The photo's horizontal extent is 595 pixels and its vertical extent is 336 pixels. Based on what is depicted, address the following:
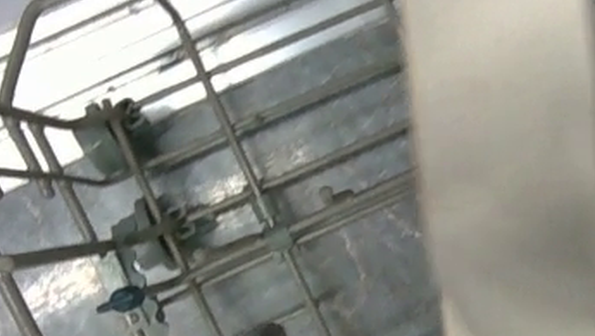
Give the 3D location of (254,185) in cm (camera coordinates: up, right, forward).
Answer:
(-0.9, -1.9, 37.8)

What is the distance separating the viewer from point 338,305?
375mm

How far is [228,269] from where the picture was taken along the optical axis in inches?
14.93

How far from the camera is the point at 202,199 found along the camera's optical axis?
381 mm

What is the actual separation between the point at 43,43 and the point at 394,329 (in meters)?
0.217

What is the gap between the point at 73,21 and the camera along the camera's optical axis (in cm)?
39.5

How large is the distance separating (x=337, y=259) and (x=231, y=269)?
5.1 centimetres

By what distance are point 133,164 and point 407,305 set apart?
0.147m

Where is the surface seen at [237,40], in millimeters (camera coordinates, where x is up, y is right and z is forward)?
(61, -27, 387)

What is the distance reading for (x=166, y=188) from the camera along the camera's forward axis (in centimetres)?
38.3

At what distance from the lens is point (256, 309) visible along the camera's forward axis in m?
0.377

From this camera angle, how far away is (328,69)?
38.2 cm

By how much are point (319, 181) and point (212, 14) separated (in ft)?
0.314

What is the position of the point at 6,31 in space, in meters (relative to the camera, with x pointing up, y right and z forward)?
(0.063, -0.134, 0.401)

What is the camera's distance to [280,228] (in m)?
0.378

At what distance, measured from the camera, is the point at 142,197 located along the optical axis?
14.84 inches
